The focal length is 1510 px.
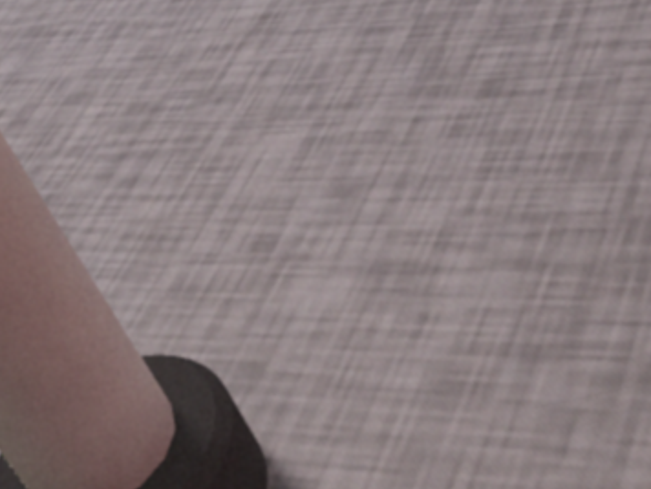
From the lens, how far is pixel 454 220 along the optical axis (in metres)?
0.520

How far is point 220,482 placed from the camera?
42.9 centimetres

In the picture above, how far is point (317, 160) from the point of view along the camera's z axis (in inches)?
22.67

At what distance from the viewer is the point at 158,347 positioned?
0.528m

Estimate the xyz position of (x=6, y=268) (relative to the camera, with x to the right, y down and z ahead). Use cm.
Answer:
(-8.0, 0.6, 37.9)

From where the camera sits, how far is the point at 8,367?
15.46 inches

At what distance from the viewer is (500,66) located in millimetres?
578

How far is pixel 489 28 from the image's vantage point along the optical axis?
600 mm

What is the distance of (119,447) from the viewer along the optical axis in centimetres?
42.0

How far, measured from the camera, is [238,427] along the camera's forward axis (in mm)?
443
